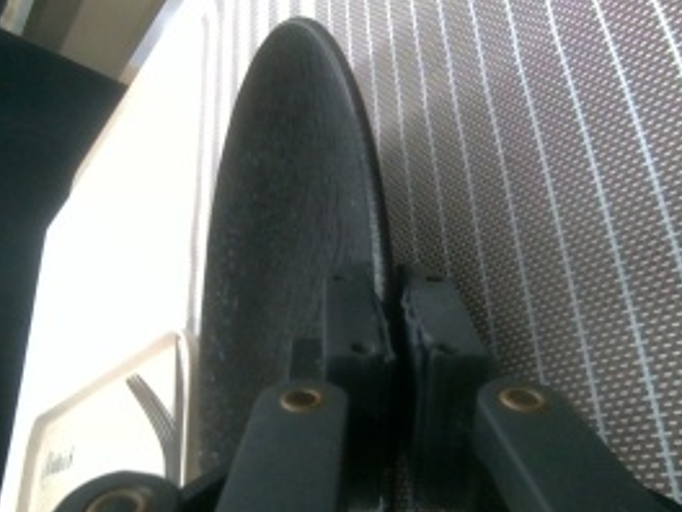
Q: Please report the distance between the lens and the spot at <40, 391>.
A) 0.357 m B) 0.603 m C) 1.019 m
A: B
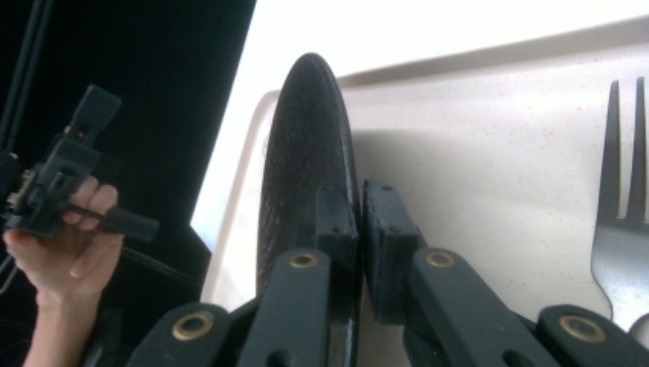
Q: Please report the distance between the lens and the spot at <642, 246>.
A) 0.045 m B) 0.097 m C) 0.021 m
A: B
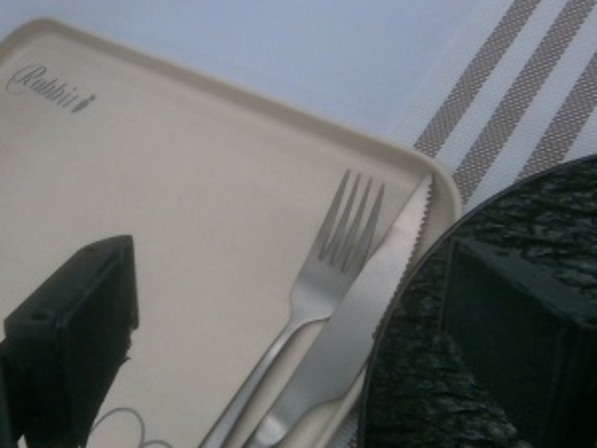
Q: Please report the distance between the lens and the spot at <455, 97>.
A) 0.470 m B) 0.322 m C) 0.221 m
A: C
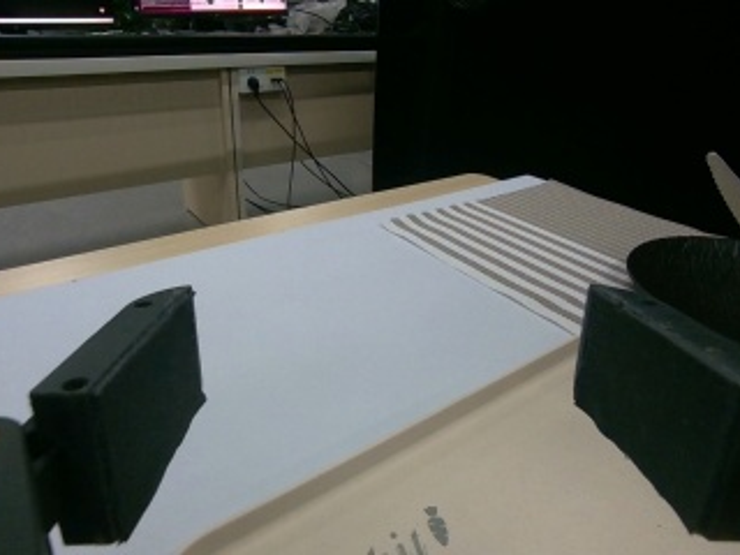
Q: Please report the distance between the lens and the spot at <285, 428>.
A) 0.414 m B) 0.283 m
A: B
